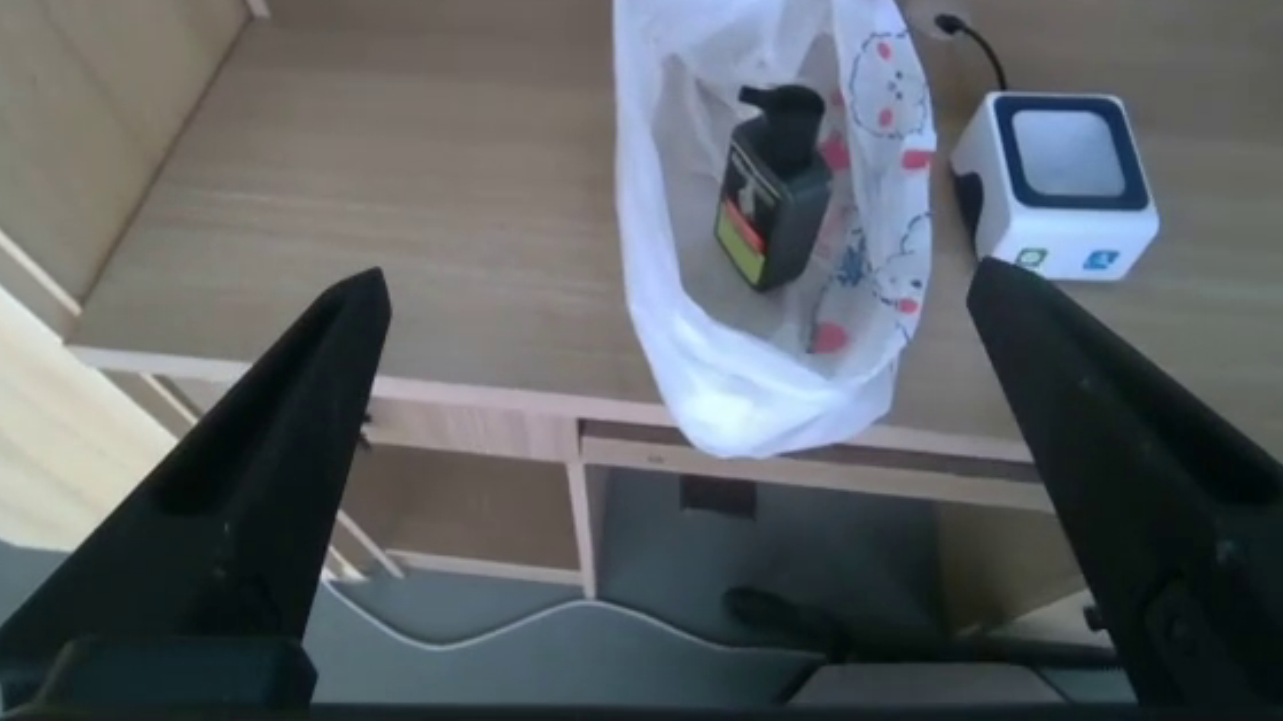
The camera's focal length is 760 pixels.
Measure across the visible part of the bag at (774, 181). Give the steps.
Real size ≈ 19.2 cm
Endpoints: (615, 184), (930, 179)
Size in the image = √((930 - 615)² + (184 - 179)²) = 315 px
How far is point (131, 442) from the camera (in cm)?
64.9
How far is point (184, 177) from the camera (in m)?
0.552
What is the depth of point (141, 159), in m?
0.540
